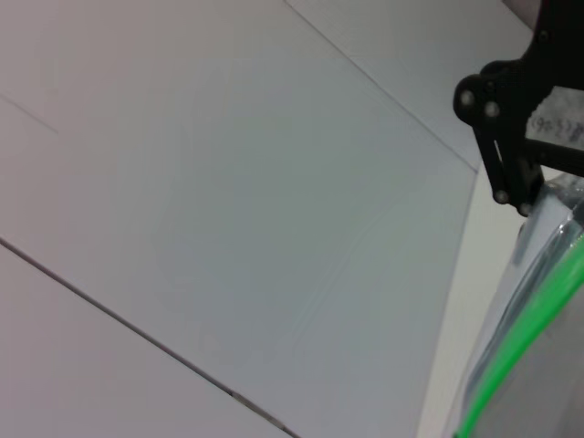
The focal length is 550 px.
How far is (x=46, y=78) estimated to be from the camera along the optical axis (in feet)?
1.273

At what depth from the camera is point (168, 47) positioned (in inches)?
17.42

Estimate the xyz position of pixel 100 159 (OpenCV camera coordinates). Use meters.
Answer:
(-0.130, -0.044, 0.391)

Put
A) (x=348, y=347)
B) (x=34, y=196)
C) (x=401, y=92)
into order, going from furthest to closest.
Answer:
(x=401, y=92)
(x=348, y=347)
(x=34, y=196)

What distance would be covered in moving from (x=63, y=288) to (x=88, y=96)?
0.455 feet

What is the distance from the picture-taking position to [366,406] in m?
0.444

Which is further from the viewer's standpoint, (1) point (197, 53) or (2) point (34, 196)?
(1) point (197, 53)

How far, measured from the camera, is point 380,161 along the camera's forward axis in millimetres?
526

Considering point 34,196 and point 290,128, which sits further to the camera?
point 290,128

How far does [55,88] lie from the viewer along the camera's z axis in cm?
38.9

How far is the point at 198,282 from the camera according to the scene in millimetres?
402

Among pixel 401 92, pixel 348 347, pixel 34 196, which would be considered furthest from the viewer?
pixel 401 92

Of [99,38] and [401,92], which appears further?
[401,92]

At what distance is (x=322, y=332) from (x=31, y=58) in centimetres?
29.2

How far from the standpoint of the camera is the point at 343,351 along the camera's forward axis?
44.7 cm

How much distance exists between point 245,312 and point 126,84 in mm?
192

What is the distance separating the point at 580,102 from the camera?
0.142 m

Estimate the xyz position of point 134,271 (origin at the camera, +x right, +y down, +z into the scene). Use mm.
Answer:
(-104, 34, 382)

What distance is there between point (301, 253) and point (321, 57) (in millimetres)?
195

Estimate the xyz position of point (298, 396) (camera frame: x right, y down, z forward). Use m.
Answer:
(0.010, 0.131, 0.417)

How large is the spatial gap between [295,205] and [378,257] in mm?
92

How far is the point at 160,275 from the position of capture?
390 mm

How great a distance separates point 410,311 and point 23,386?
31.1 centimetres
